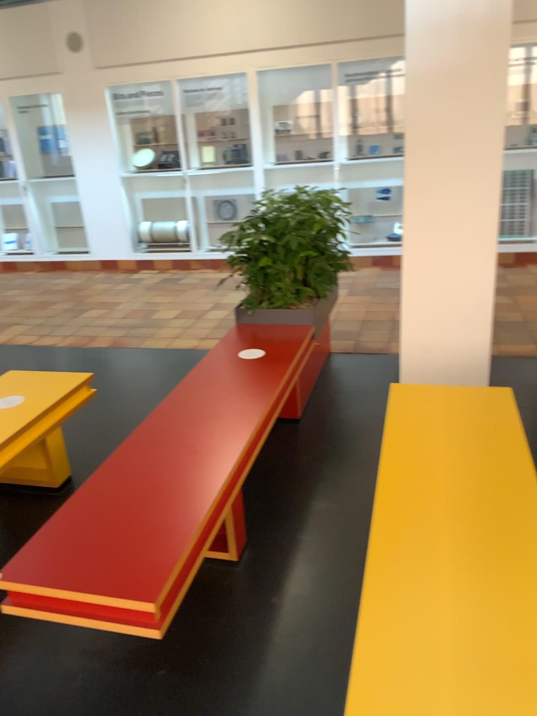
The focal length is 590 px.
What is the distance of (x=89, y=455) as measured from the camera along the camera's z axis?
3.17 m

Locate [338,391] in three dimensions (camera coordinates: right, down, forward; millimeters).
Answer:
(439, 255, 3648)

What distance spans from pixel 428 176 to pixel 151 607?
8.42ft

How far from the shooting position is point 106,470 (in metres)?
2.16

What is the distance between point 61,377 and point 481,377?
93.7 inches

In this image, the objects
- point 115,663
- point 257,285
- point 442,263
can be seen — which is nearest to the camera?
point 115,663

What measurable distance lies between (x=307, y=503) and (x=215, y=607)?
0.68 m

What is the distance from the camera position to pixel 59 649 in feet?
6.47

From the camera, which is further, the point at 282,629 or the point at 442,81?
the point at 442,81

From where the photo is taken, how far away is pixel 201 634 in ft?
6.47

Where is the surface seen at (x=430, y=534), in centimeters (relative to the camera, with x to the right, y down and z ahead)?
(47, 53, 170)

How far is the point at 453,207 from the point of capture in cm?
321

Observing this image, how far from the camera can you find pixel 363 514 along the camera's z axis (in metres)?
2.50

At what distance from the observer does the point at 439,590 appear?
1495mm

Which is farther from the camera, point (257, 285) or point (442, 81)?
point (257, 285)

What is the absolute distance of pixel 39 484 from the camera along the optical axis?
9.07ft

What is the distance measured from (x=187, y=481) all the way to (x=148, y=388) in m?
1.90

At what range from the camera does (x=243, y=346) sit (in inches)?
128

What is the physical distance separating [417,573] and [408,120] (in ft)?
7.87

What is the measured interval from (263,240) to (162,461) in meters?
1.79

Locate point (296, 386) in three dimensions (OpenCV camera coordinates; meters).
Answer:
(0.16, 0.19, 3.16)

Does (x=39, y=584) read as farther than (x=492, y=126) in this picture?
No

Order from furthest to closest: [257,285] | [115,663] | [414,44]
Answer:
[257,285] > [414,44] > [115,663]
